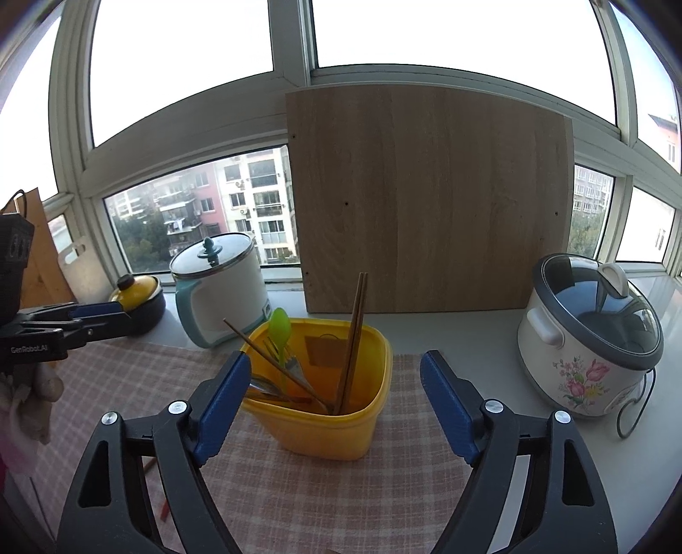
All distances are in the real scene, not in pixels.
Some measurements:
Between pixel <262, 487> and pixel <130, 406>, the distance is 286 mm.
The depth offset of pixel <279, 117> relative to pixel <336, 343> is 101 mm.
Comparing pixel <262, 487> with pixel <527, 237>, the nearer to the camera is pixel <262, 487>.
